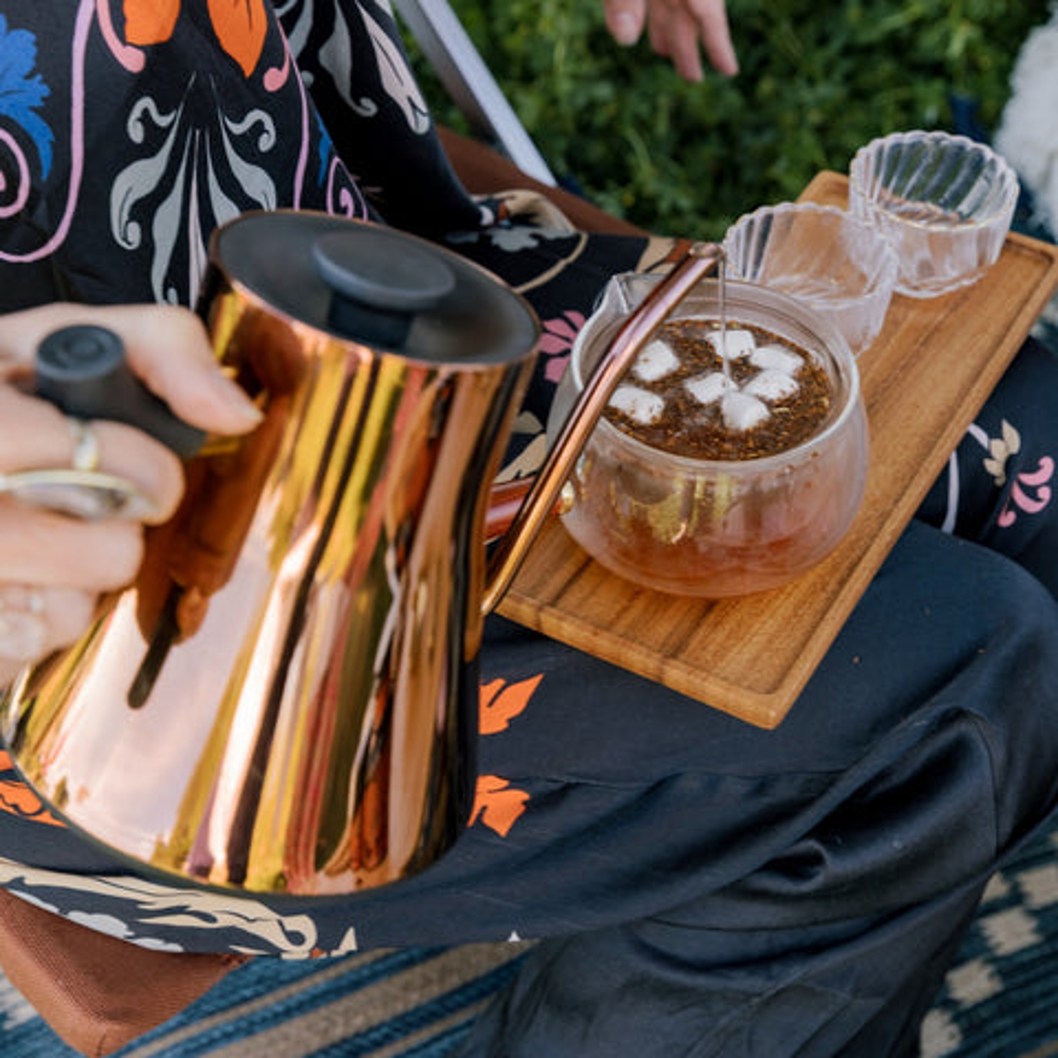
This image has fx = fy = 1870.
Q1. Find which of the gooseneck spout at (589,415) and the kettle lid at (375,287) lies farther from the camera.
A1. the gooseneck spout

Q2. I'd like to know the width of the clear glass cup at (717,497).
A2. 12.2 cm

Q3. How long is the kettle lid at (375,287) in actual size?
A3. 9.3 cm

Q4. Hey, how wide's the black kettle lid knob at (380,283)?
A4. 3.6 cm

Q5. Okay, the clear glass cup at (717,497) versus the black kettle lid knob at (380,283): which one's closer to the camera?
A5. the black kettle lid knob

